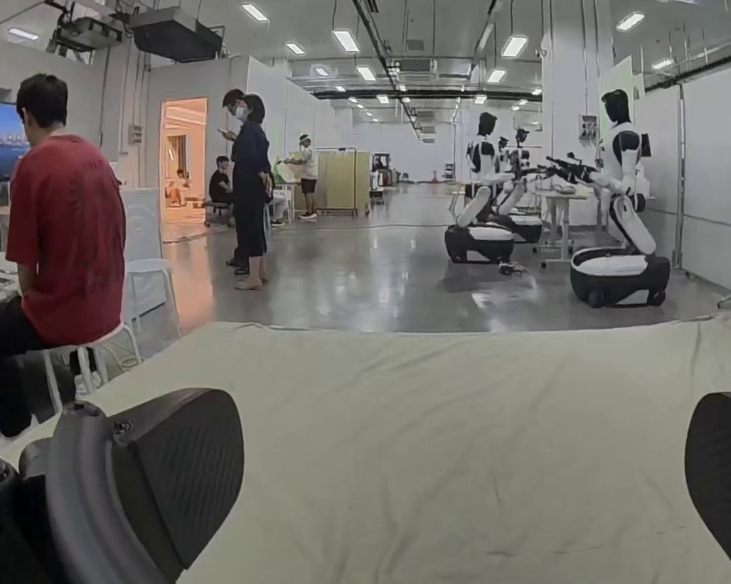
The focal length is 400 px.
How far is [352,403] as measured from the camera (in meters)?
0.84

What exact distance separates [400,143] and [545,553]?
27.023 ft

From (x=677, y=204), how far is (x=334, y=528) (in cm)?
383.7

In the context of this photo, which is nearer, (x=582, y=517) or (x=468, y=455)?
(x=582, y=517)

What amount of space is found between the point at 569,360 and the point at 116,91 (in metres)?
8.25

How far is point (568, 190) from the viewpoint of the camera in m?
3.61

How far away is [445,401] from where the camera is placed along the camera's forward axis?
0.82 meters

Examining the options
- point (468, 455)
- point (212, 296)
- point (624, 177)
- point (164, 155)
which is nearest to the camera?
point (468, 455)

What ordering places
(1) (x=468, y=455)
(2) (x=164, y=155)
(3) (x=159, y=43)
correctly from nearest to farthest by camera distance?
(1) (x=468, y=455)
(3) (x=159, y=43)
(2) (x=164, y=155)

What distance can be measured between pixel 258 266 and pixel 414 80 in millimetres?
6469

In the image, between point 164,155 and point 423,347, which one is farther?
point 164,155

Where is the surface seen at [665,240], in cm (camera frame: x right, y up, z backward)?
(286.3, 38.0, -312.6)

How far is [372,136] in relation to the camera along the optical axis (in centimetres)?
798.4

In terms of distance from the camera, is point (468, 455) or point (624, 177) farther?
point (624, 177)

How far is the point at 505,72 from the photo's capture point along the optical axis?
23.792 ft

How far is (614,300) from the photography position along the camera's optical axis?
2415mm

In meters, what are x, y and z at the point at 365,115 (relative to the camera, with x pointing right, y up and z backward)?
(-0.111, 3.657, -7.941)

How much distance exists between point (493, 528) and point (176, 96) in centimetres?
846.7

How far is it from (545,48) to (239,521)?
22.961 ft

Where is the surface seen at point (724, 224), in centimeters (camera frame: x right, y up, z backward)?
(270.0, 37.7, -220.3)

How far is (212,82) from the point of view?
666.4cm

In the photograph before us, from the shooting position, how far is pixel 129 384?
87.9cm

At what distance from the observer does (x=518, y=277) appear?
11.382 ft
